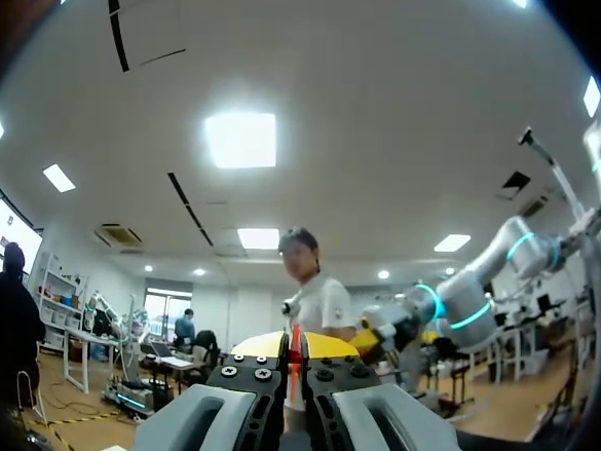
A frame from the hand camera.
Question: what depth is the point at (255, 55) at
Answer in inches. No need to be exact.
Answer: Around 45 in.

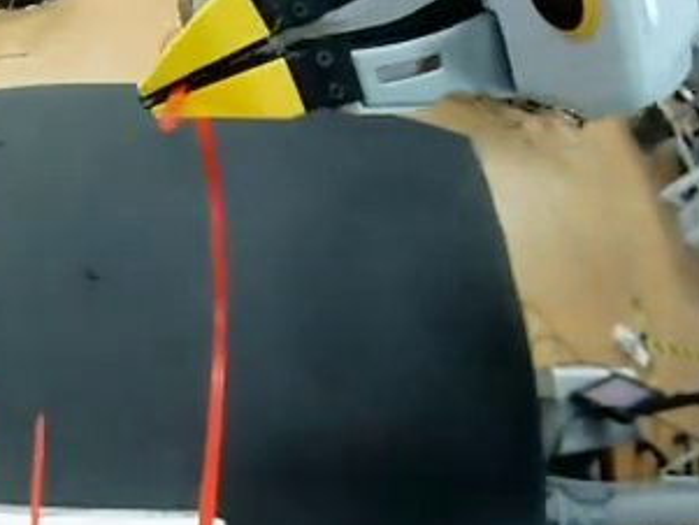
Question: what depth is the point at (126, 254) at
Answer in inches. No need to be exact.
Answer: Around 17 in.

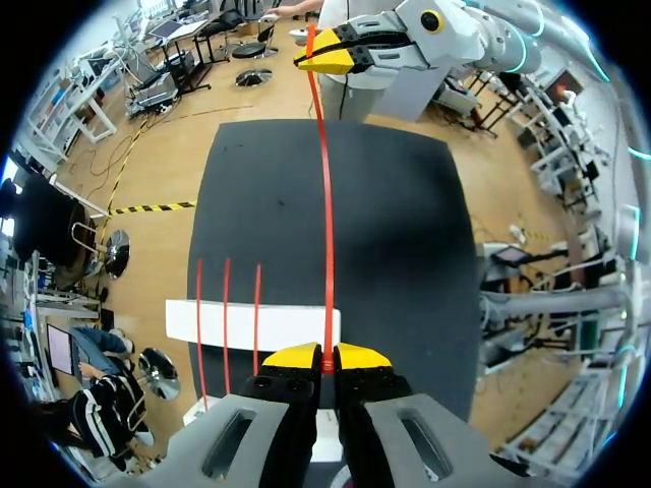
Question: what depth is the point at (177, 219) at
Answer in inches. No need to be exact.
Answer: Around 45 in.

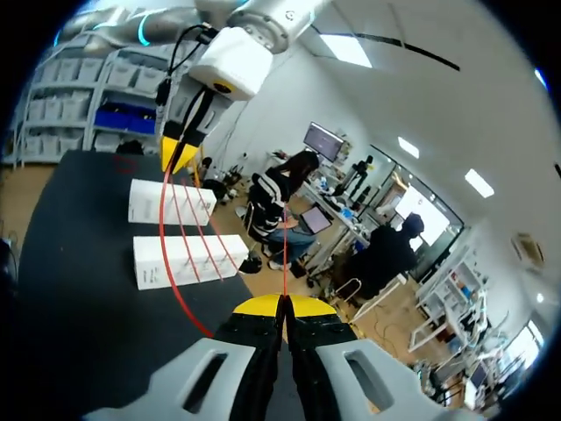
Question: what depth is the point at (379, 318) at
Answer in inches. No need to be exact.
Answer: Around 78 in.

